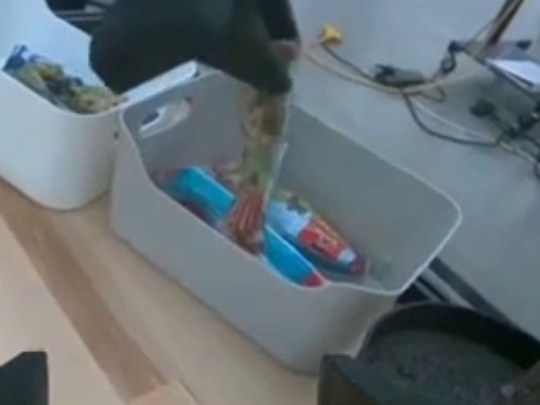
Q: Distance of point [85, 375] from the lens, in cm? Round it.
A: About 34 centimetres.
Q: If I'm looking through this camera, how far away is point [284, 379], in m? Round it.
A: About 0.40 metres.
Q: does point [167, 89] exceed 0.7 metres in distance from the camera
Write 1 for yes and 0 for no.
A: 0
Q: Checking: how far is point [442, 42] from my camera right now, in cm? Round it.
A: About 380 centimetres.
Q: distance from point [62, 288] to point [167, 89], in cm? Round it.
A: About 15 centimetres.
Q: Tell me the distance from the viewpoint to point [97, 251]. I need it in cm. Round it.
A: About 42 centimetres.
